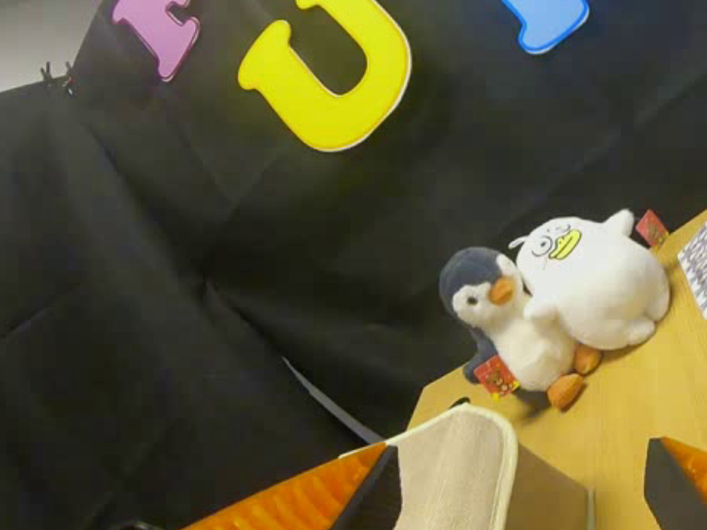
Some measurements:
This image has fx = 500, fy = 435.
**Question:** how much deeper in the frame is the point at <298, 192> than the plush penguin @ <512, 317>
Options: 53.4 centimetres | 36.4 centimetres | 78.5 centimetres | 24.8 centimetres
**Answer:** 36.4 centimetres

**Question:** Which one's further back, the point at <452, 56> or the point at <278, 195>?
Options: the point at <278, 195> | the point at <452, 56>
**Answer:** the point at <278, 195>

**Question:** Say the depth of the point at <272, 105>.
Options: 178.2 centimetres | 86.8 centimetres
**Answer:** 86.8 centimetres

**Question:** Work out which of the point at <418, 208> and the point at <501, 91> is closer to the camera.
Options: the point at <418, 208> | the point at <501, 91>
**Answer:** the point at <501, 91>

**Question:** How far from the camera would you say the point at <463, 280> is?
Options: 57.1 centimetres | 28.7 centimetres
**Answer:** 57.1 centimetres

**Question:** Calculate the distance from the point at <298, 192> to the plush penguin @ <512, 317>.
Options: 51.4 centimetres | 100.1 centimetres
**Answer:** 51.4 centimetres

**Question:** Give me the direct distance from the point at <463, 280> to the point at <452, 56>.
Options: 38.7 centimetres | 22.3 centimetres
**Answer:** 38.7 centimetres

